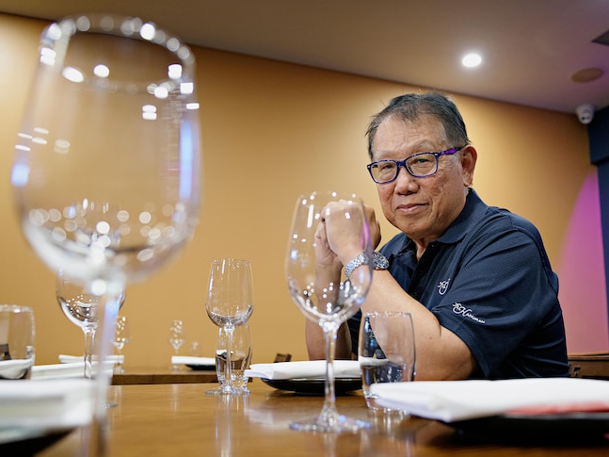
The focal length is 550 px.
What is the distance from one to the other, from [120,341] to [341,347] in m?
1.74

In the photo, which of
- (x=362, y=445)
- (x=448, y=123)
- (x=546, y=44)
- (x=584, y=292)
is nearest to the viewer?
(x=362, y=445)

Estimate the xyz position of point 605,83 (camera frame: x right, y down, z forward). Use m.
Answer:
(2.47, -1.19, 4.55)

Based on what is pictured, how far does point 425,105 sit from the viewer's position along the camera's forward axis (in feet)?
5.00

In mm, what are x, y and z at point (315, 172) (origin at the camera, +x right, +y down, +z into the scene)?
(85, -418, 4172)

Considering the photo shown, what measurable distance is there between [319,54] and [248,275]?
3305 millimetres

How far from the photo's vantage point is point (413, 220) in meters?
1.53

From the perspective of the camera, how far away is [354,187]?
4235 millimetres

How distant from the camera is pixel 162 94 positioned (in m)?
0.40

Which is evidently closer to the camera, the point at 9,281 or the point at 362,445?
the point at 362,445

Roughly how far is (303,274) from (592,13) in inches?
146

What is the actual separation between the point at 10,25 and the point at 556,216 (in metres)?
4.48

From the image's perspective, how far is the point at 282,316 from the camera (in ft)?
12.8

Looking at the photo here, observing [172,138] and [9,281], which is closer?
[172,138]

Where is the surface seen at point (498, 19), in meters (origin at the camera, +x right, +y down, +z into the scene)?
(1.26, -1.35, 3.60)

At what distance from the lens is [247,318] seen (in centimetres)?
111

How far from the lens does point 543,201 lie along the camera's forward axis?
192 inches

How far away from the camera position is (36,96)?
0.36m

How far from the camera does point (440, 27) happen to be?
3.69m

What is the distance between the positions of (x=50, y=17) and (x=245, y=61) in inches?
52.4

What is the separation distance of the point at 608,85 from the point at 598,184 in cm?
93

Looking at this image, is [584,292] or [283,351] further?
[584,292]

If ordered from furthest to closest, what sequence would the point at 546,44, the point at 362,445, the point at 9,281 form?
the point at 546,44 → the point at 9,281 → the point at 362,445
